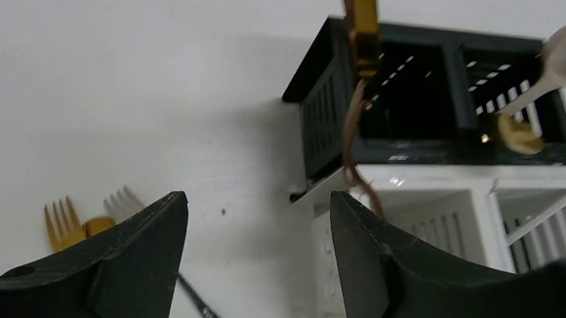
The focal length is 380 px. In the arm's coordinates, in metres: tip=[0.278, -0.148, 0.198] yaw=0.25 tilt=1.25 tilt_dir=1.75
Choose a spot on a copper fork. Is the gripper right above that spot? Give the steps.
Copper fork: at (67, 234)
Where the gripper would land: (213, 252)
Gap right in the picture: about -0.112 m
Gap up in the picture: about 0.009 m
Picture right, in the arm's axes = (cos(yaw), sin(yaw)) = (cos(0.25), sin(0.25)) = (0.969, 0.247)
Picture up, in the arm's axes = (-sin(yaw), cos(yaw)) = (-0.247, 0.969)
Move = gap right * picture right + gap up * picture up = -0.112 * (0.969, 0.247) + 0.009 * (-0.247, 0.969) = (-0.111, -0.019) m
Target = tip + move = (0.278, -0.148) + (-0.111, -0.019) = (0.167, -0.167) m
Distance to move = sqrt((-0.111)^2 + (-0.019)^2) = 0.113 m
Lined up (within 0.02 m)? 0.113 >= 0.02, so no
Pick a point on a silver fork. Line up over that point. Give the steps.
Silver fork: at (124, 203)
Where the gripper would land: (213, 252)
Gap right in the picture: about -0.075 m
Gap up in the picture: about 0.037 m
Picture right, in the arm's axes = (cos(yaw), sin(yaw)) = (cos(0.25), sin(0.25)) = (0.969, 0.247)
Picture up, in the arm's axes = (-sin(yaw), cos(yaw)) = (-0.247, 0.969)
Move = gap right * picture right + gap up * picture up = -0.075 * (0.969, 0.247) + 0.037 * (-0.247, 0.969) = (-0.082, 0.017) m
Target = tip + move = (0.278, -0.148) + (-0.082, 0.017) = (0.196, -0.131) m
Distance to move = sqrt((-0.082)^2 + 0.017^2) = 0.084 m
Lined up to begin with (within 0.02 m)? 0.084 >= 0.02, so no
